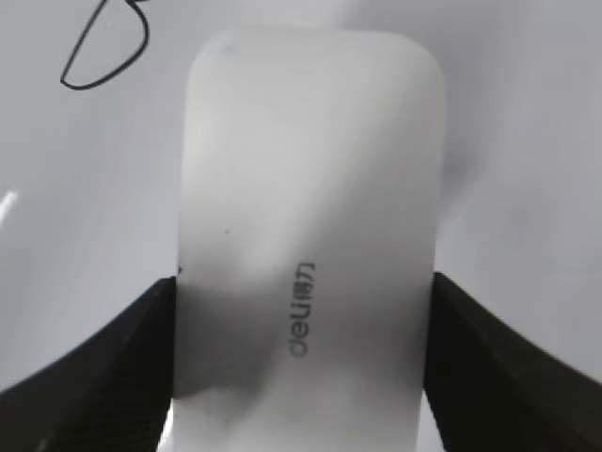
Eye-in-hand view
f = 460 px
Operator: What's the distance from my viewpoint to the surface at (422, 143)?
[A] 4 in
[B] 3 in
[C] 6 in
[D] 9 in
Robot: A
Operator: For the surface at (145, 60) and the surface at (334, 50), whose distance to the camera is larger?
[A] the surface at (145, 60)
[B] the surface at (334, 50)
Robot: A
Operator: From the viewpoint of this shot, is the eraser located at (310, 217) under 3 in away?
[A] No
[B] Yes
Robot: A
Operator: Pick the farther one: the surface at (496, 238) or the surface at (351, 234).
[A] the surface at (496, 238)
[B] the surface at (351, 234)
Robot: A
Operator: What depth would a depth sensor at the camera report for the surface at (104, 169)?
[A] 11 in
[B] 5 in
[C] 22 in
[D] 2 in
Robot: A
Operator: If I'm looking through this camera, how far away is the surface at (231, 332)?
[A] 1 in
[B] 4 in
[C] 8 in
[D] 2 in
Robot: B
